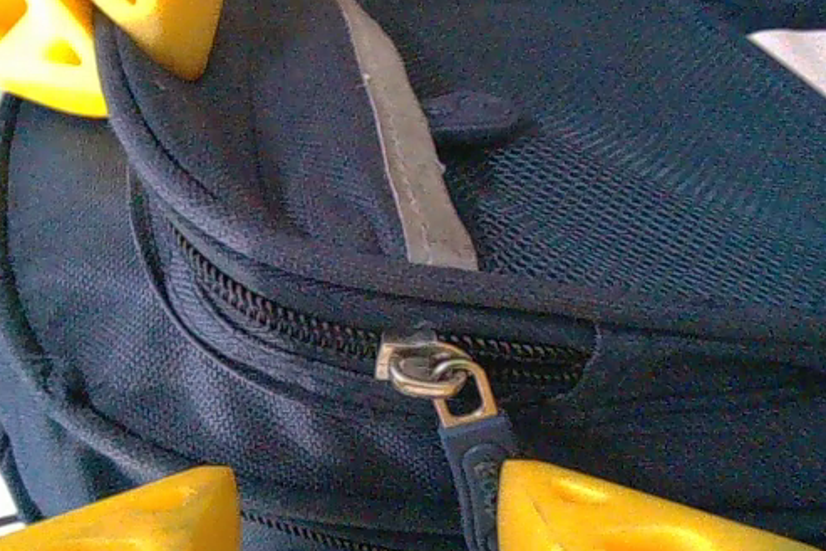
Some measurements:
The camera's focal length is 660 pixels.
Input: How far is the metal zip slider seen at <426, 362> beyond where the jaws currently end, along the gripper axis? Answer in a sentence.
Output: The approach depth from the fingertips to the metal zip slider seen at <426, 362> is about 0.007 m.
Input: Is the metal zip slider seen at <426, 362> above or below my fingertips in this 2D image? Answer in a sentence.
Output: In the 2D image, the metal zip slider seen at <426, 362> is above the fingertips.
